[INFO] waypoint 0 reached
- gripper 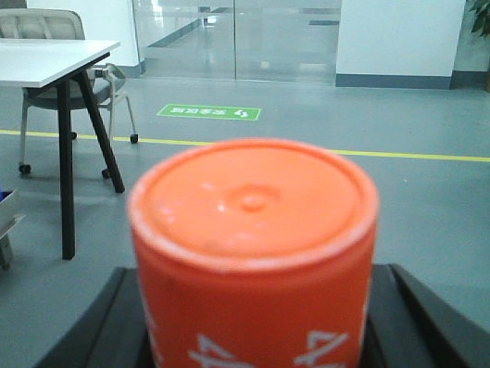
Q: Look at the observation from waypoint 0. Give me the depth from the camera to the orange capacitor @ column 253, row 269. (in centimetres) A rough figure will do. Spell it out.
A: seven centimetres
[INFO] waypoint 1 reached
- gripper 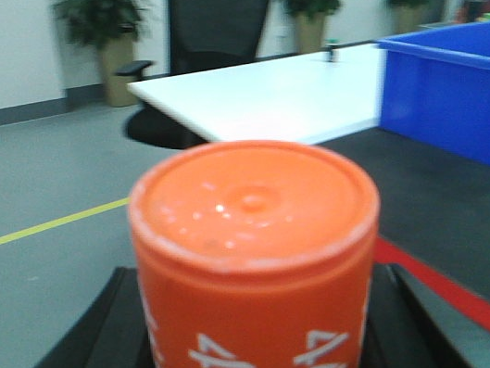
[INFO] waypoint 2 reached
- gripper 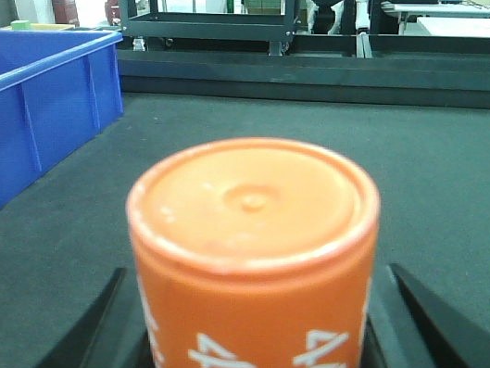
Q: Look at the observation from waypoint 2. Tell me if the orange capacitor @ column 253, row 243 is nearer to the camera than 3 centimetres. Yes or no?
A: no
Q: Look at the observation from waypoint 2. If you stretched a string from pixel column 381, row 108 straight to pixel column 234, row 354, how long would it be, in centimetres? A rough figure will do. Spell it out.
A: ninety-nine centimetres
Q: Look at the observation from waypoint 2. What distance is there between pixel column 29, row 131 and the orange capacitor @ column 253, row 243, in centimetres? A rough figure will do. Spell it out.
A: sixty-nine centimetres
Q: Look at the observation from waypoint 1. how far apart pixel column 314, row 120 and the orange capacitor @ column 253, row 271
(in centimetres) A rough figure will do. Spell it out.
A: ninety-seven centimetres
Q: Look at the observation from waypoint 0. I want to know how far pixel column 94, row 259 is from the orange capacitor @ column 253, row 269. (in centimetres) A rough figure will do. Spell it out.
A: one hundred eighty-four centimetres
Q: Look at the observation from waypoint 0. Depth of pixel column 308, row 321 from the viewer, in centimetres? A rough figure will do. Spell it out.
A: eight centimetres
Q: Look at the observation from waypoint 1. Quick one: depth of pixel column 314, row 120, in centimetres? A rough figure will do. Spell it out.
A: one hundred one centimetres
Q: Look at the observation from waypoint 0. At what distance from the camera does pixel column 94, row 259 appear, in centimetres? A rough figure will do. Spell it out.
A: one hundred seventy-nine centimetres
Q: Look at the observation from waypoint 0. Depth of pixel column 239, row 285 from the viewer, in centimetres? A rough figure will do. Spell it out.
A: seven centimetres
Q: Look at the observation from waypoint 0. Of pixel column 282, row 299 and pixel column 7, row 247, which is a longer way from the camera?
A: pixel column 7, row 247
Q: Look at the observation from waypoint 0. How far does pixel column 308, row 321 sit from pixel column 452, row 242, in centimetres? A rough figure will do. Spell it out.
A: one hundred ninety-seven centimetres
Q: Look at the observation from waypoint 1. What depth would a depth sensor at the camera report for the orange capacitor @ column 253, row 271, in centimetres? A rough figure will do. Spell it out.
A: seven centimetres
